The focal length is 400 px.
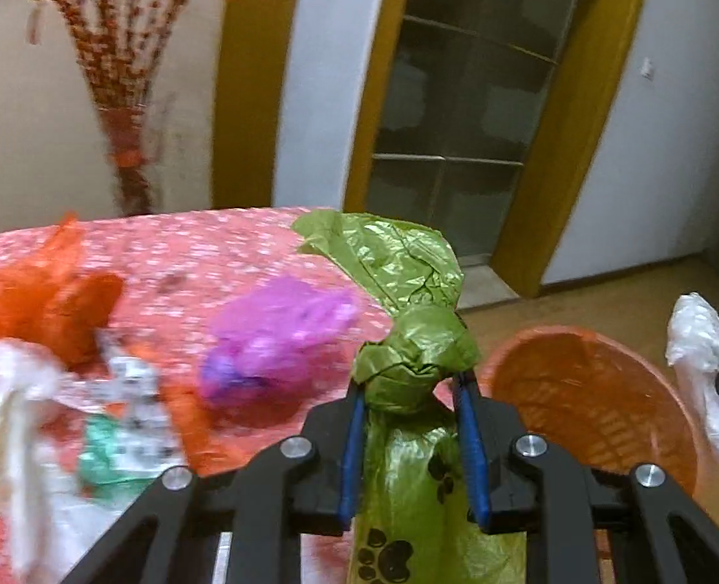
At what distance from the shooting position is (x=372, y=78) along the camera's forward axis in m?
0.875

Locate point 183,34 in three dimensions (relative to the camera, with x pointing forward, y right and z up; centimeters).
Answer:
(65.9, -39.9, 53.7)

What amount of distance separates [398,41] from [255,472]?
1.345 m

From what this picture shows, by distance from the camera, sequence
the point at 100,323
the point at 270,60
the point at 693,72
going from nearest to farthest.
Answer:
the point at 100,323, the point at 270,60, the point at 693,72

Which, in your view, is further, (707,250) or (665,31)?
(707,250)

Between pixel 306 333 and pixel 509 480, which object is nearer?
pixel 509 480

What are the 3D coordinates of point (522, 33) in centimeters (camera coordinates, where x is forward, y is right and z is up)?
(120.4, 60.2, 100.7)

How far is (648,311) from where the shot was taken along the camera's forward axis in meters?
1.879

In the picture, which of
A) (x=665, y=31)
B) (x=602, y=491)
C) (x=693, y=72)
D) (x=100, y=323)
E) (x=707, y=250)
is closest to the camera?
(x=602, y=491)

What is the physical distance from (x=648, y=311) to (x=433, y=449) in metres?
2.418

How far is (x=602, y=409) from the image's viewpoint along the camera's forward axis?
0.435 meters

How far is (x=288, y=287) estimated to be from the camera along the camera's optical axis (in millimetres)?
332

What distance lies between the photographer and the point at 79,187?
77.9 centimetres

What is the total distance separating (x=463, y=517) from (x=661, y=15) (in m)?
1.947

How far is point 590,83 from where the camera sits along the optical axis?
3.957 feet

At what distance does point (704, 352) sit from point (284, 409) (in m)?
0.279

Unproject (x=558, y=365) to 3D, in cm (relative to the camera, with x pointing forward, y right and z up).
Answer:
(44.3, 24.4, -9.5)

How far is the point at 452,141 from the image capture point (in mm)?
1437

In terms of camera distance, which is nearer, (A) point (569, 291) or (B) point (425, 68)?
(B) point (425, 68)

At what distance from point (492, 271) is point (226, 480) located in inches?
78.33

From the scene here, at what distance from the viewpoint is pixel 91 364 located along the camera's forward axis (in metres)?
0.277

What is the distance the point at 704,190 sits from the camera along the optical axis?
2.036 metres

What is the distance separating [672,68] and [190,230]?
6.760 feet
